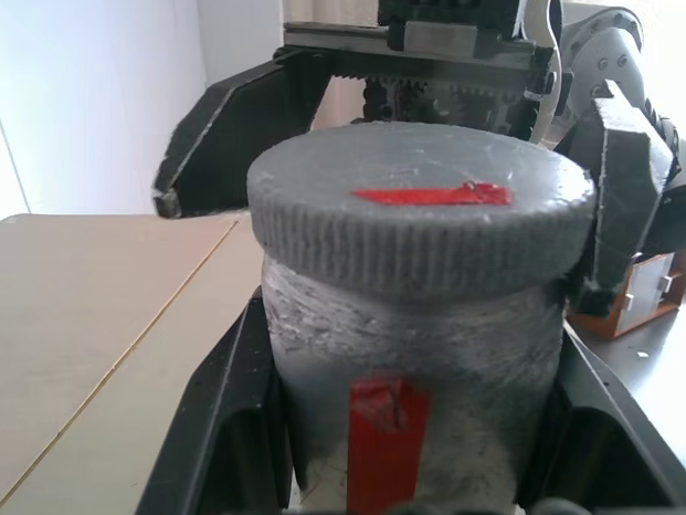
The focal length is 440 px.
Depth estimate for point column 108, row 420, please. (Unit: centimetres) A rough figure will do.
Roughly 30 cm
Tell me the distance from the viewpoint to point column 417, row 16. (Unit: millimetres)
Roughly 106 mm
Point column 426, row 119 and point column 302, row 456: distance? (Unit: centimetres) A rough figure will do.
Roughly 9 cm
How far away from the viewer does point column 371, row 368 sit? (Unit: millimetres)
Roughly 56 mm
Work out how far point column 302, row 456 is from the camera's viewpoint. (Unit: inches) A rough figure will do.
Roughly 3 in
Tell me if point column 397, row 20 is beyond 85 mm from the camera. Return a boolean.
True
